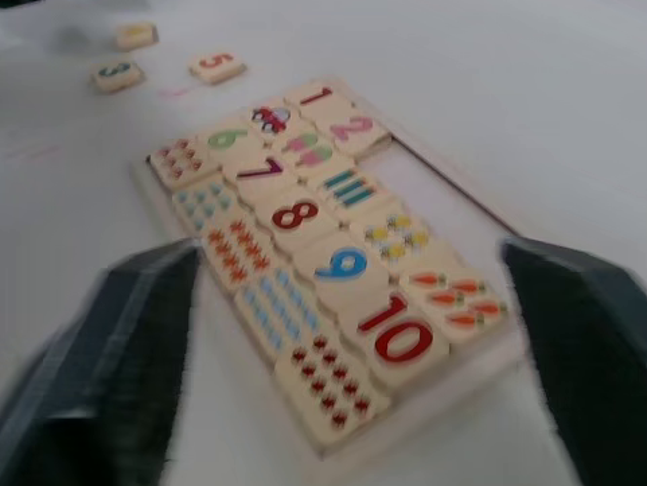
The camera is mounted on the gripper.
Q1. Guess how far the surface at column 93, row 22 is from the lens. Measure in millimeters. Roughly is fine. Number only.
A1. 417

Q2. Depth-wise, which is further back, the surface at column 184, row 7 or the surface at column 253, row 346?
A2. surface at column 184, row 7

Q3. Who's farther from the camera here, the surface at column 632, row 337 or the surface at column 510, row 210?
A3. surface at column 510, row 210

Q4. Which one is deeper in the image, the surface at column 404, row 458 or the surface at column 369, row 290?
A4. surface at column 369, row 290

Q5. Next, the distance between the surface at column 93, row 22 and the surface at column 253, row 346. Measure in millimeters. Roughly is fine. Number only.
A5. 354

